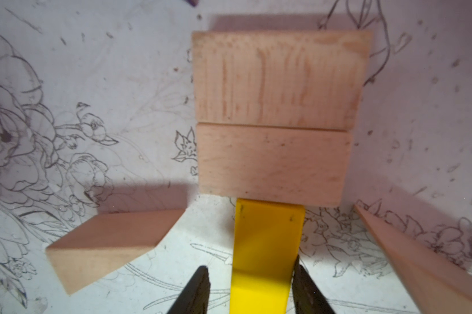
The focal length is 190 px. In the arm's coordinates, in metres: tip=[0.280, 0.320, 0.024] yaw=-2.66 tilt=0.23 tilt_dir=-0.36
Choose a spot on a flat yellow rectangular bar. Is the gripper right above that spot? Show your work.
Flat yellow rectangular bar: pixel (264, 251)
Going straight down, the gripper lands at: (251, 277)
Error right in the picture ≈ 0.006 m
Error up in the picture ≈ 0.015 m
Picture right, in the arm's axes = (cos(yaw), sin(yaw)) = (cos(-2.66), sin(-2.66)) = (-0.886, -0.463)
Picture up, in the arm's axes = (-sin(yaw), cos(yaw)) = (0.463, -0.886)
Move = error right * picture right + error up * picture up = 0.006 * (-0.886, -0.463) + 0.015 * (0.463, -0.886) = (0.002, -0.016) m
Goal = tip + move = (0.280, 0.320) + (0.002, -0.016) = (0.282, 0.304) m
Distance to move = sqrt(0.002^2 + (-0.016)^2) = 0.016 m
Lined up (within 0.02 m)? 0.016 < 0.02, so yes
